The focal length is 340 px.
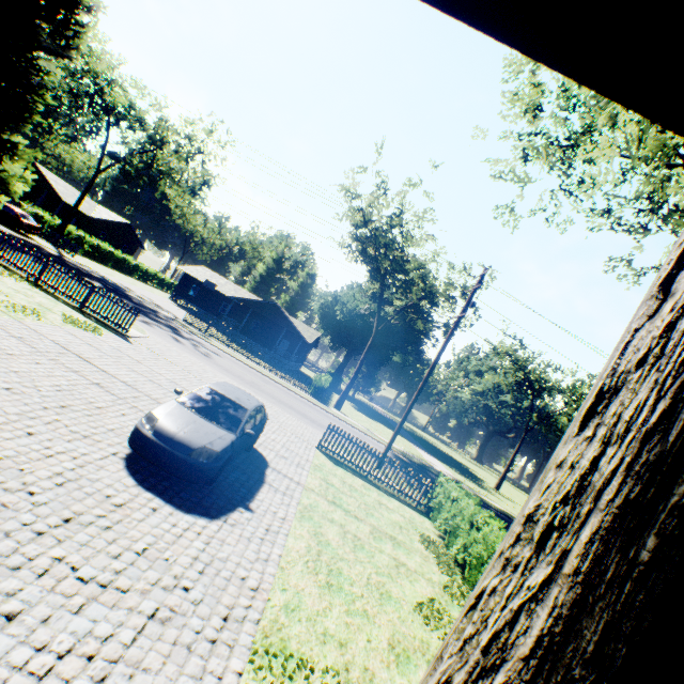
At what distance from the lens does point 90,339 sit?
1237 cm

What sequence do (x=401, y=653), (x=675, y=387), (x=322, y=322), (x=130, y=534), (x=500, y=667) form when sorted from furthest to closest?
(x=322, y=322)
(x=401, y=653)
(x=130, y=534)
(x=675, y=387)
(x=500, y=667)

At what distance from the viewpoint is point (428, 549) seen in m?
10.9

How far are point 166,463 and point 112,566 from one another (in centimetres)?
231

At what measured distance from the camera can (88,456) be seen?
609 centimetres

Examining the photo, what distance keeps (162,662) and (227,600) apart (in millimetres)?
1253

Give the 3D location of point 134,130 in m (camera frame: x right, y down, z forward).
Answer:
(-22.77, -23.13, 37.47)

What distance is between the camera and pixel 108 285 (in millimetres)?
27562

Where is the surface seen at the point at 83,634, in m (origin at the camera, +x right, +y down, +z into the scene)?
(-2.60, 2.94, 3.45)

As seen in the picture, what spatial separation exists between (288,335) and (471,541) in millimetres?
39776

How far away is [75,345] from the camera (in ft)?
35.9

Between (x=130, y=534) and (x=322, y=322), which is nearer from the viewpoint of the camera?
(x=130, y=534)

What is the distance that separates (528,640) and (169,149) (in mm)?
46894

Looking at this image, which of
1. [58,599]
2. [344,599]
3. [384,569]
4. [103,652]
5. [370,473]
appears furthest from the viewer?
[370,473]

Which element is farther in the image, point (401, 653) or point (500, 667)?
point (401, 653)

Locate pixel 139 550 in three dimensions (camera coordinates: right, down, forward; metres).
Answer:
(-2.83, 2.92, 4.77)

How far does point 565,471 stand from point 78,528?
5.78m

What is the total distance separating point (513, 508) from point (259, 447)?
34.4 meters

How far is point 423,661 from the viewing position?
5.82 m

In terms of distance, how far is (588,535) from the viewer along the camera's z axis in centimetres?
142

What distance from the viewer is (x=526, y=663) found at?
1366 millimetres

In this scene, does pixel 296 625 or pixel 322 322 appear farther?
pixel 322 322

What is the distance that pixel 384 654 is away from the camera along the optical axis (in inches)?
215
